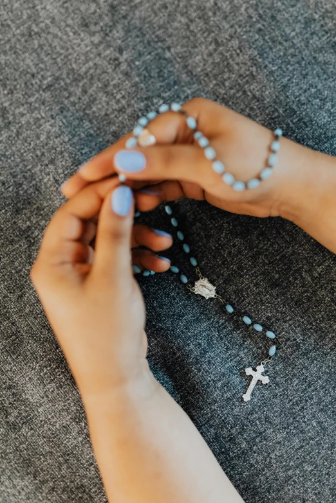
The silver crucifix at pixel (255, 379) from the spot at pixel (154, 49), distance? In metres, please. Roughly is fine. Roughly 0.29 metres
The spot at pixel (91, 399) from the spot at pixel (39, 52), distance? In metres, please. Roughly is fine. Roughly 0.29 metres
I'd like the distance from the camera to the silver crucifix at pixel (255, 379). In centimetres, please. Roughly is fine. Roughly 48 centimetres
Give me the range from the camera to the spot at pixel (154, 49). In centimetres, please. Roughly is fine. Roughly 50 centimetres
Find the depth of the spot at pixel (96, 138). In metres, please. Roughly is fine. Roughly 0.50 metres
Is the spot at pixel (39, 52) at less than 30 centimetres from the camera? No
